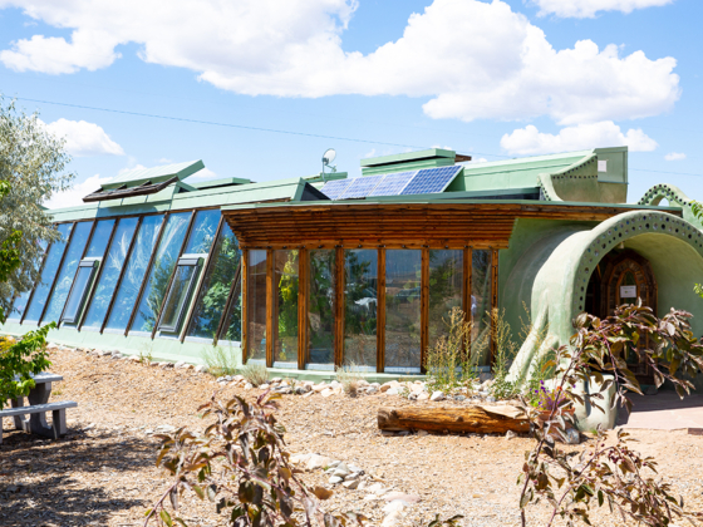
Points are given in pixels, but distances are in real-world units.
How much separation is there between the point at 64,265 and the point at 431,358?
12.4m

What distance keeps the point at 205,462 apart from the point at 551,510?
4149mm

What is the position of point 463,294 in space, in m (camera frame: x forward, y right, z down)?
(10.86, 1.77, 0.48)

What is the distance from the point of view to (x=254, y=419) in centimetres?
248

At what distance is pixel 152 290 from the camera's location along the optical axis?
50.1 ft

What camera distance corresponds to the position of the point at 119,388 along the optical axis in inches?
473

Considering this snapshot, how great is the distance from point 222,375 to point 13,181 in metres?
8.91

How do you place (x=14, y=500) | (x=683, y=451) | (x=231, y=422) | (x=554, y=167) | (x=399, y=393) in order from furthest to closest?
(x=554, y=167) → (x=399, y=393) → (x=683, y=451) → (x=14, y=500) → (x=231, y=422)

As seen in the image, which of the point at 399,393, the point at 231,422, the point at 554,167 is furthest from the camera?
the point at 554,167

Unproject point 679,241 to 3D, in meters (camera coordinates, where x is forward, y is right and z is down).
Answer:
(10.61, 5.08, -0.34)

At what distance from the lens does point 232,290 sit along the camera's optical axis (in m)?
13.1

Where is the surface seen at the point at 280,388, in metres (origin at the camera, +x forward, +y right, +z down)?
(10.88, -1.10, 1.95)

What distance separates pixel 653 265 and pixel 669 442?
461 centimetres

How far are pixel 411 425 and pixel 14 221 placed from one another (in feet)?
40.3

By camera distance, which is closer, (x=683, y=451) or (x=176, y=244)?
(x=683, y=451)

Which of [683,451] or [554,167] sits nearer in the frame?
[683,451]

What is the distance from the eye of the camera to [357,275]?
11.1 m

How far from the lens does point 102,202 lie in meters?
18.5

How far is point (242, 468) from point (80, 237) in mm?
17807

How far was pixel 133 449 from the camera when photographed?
794 centimetres

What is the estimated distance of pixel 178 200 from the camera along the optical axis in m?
15.6

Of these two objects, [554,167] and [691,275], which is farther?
[554,167]

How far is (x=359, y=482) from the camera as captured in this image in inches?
253
